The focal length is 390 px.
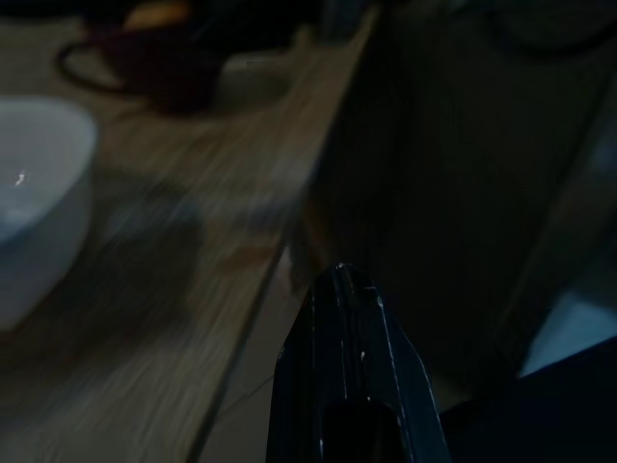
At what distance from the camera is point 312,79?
12.32 inches

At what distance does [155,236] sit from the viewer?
18.6 centimetres

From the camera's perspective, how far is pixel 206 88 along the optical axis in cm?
26.9

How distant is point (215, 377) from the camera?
0.448 feet

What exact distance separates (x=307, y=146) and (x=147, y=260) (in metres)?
0.122

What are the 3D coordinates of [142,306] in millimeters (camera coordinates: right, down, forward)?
(-67, 30, 158)

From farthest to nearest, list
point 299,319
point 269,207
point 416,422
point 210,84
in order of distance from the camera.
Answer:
point 210,84, point 269,207, point 299,319, point 416,422

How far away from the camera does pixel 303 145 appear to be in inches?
9.66

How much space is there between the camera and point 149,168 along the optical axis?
8.95 inches

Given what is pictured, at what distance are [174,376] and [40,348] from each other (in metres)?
0.053

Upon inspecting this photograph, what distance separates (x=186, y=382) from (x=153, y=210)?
99 mm

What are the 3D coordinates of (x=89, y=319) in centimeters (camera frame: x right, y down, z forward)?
(-8.7, 3.4, 15.2)

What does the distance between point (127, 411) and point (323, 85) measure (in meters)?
0.263

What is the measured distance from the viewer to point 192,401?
0.130 m

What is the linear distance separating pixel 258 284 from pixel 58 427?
0.085 meters

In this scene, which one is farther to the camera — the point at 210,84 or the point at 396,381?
the point at 210,84

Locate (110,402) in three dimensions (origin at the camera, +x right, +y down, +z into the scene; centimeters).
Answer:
(-6.6, 5.7, 12.9)

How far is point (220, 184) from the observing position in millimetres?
216

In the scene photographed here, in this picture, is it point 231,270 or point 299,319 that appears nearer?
point 299,319

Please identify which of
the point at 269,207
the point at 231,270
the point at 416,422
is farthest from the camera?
the point at 269,207

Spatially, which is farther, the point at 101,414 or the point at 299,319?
the point at 101,414

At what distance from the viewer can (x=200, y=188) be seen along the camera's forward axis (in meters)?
0.213

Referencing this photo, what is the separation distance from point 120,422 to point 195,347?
0.033 m
